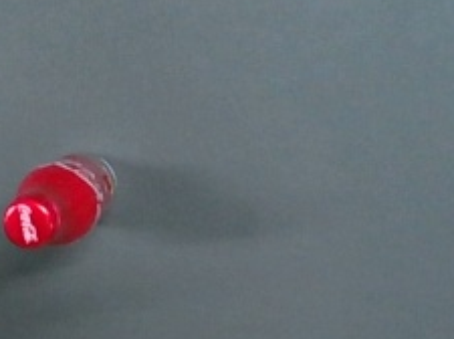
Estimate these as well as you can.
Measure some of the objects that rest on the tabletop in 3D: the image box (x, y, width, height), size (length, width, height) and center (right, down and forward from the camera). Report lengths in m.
- red bottle: [2, 155, 113, 93], [0.046, 0.039, 0.192], [-0.101, 0.015, 0.494] m

